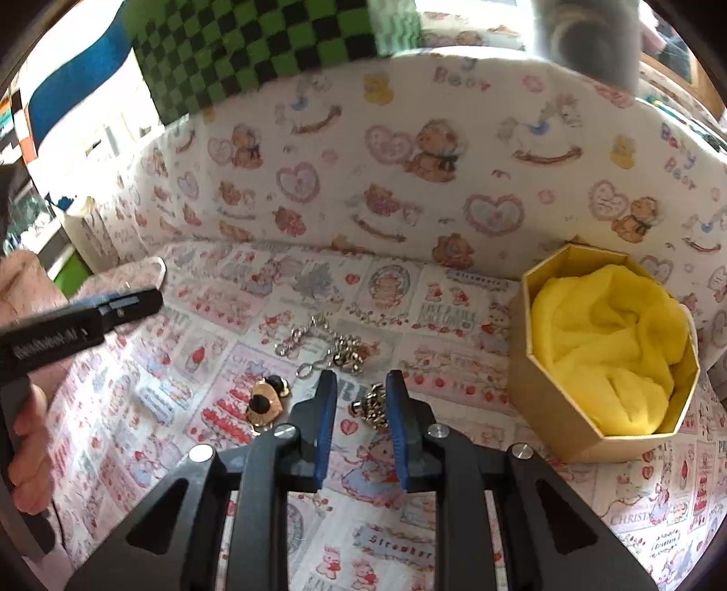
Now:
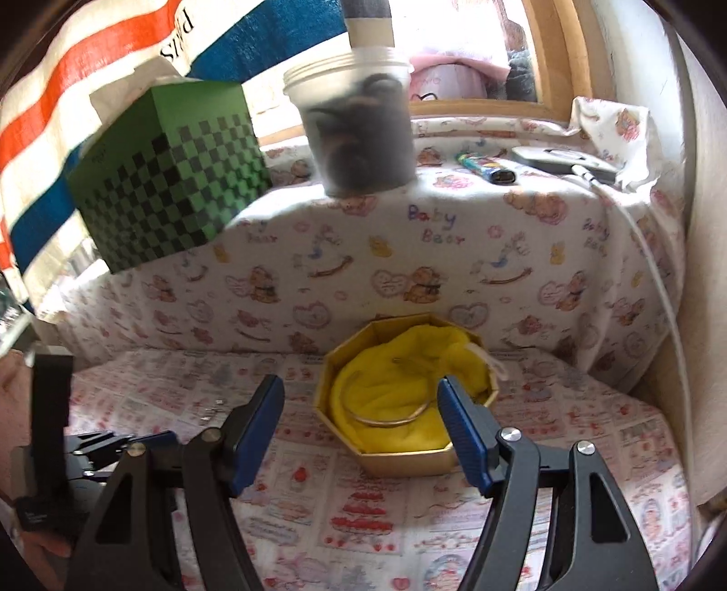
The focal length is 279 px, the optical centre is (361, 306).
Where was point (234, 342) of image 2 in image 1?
[341, 235]
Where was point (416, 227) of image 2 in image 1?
[665, 151]
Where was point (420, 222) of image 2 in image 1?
[668, 147]
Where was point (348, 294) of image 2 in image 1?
[557, 198]
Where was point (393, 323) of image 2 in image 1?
[589, 254]
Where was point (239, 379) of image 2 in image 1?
[345, 289]
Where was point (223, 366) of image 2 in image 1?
[318, 267]
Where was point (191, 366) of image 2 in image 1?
[263, 264]
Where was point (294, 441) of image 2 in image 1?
[450, 399]
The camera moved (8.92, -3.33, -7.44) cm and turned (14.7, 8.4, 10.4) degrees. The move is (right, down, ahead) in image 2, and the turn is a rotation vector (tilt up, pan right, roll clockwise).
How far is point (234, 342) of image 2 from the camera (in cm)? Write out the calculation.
Same point in image 1: (341, 235)
Lens distortion: too large to triangulate
Estimated depth ≈ 28.3 cm
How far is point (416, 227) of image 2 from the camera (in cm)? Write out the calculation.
Same point in image 1: (665, 151)
Lens distortion: too large to triangulate
Estimated depth ≈ 16.9 cm
